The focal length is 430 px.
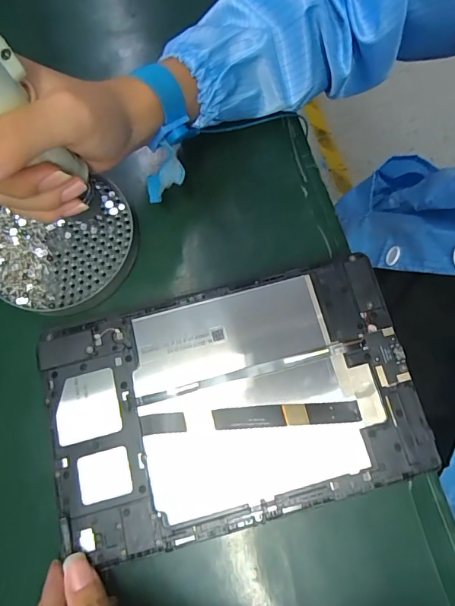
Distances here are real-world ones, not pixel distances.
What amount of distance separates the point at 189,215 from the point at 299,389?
156 mm

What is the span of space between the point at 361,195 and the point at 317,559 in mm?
430

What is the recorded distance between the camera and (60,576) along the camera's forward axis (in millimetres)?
271

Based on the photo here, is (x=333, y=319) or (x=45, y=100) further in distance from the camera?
(x=333, y=319)

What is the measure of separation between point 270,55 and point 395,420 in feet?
0.84

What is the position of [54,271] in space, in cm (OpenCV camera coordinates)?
(-12.7, -2.5, 32.3)

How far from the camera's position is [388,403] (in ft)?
0.95

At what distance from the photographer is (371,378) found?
0.29 metres

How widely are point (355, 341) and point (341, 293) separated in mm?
34

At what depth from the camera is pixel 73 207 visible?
249 millimetres

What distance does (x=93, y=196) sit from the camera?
0.918 feet

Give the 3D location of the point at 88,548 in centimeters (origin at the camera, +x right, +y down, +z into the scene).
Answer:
(-8.3, 14.7, 28.1)

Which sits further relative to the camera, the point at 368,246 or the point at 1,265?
the point at 368,246

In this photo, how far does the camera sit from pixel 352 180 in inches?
47.64

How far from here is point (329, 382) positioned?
29.3cm

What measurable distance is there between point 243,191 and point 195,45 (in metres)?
0.11

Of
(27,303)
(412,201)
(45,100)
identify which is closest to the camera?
(45,100)

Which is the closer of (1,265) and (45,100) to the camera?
(45,100)

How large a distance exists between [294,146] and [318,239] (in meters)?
0.09

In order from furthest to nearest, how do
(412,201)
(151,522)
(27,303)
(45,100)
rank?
(412,201), (27,303), (151,522), (45,100)

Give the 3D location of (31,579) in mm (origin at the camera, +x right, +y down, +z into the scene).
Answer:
(-120, 168, 289)

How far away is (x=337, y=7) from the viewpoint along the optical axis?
0.30 metres

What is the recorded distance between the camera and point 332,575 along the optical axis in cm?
28.9
